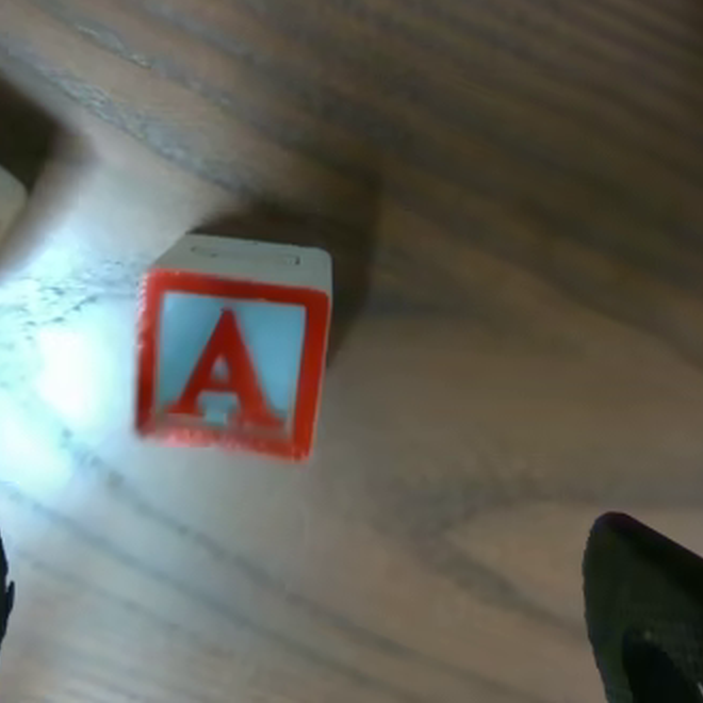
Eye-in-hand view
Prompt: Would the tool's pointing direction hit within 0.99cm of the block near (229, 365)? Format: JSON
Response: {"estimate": false}

